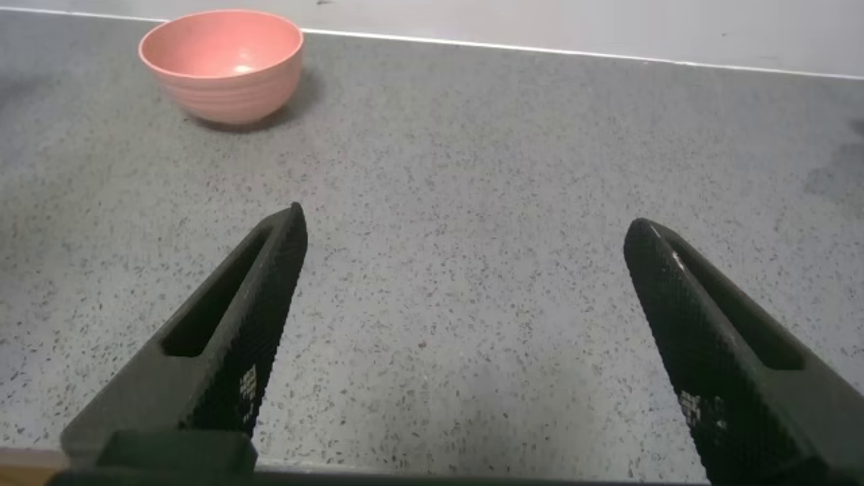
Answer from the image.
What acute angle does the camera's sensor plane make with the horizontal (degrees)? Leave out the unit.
44
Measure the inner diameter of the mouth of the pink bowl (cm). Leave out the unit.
13.3
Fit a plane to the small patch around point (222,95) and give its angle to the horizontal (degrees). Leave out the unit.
76
